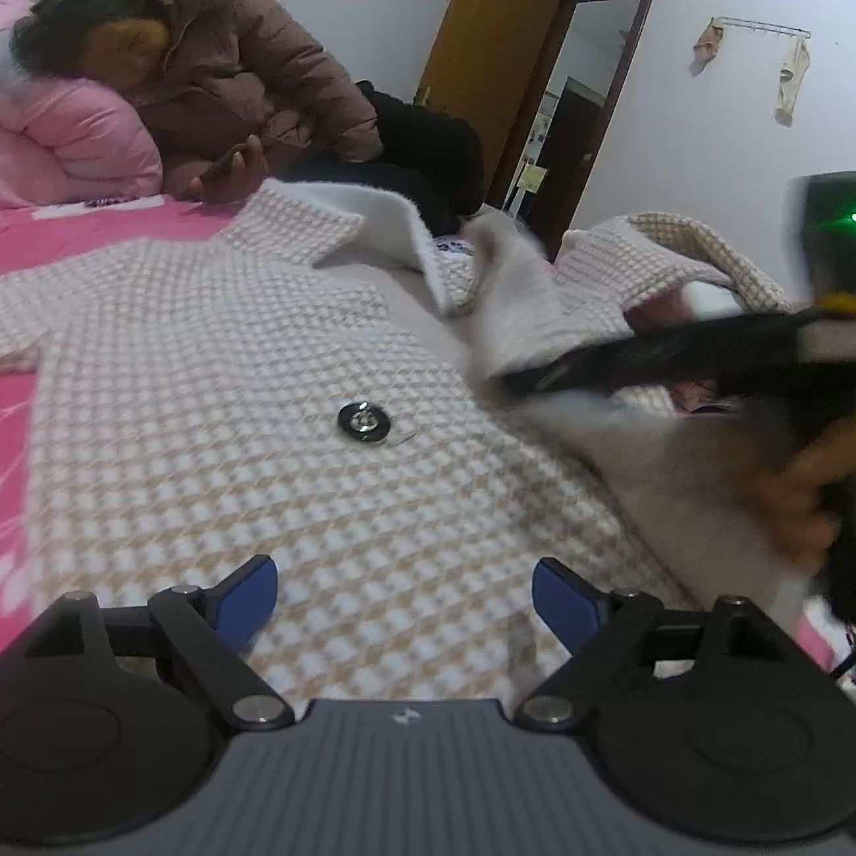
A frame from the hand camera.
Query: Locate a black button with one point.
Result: 363,422
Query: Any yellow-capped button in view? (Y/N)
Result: N
